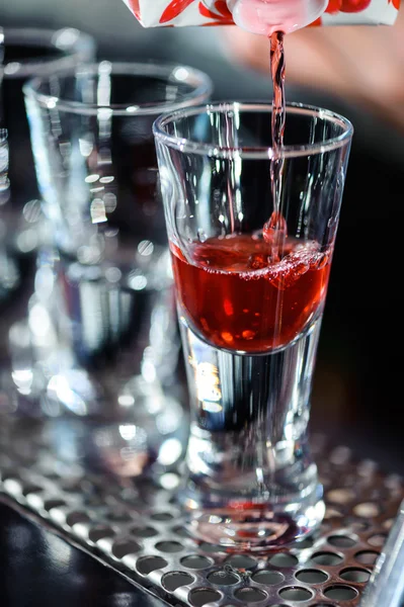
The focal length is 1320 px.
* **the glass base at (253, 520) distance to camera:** 32.9 cm
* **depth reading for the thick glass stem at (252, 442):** 33.1 cm
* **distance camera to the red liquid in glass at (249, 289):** 31.1 cm
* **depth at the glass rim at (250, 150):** 30.1 cm
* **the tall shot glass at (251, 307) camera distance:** 31.3 cm
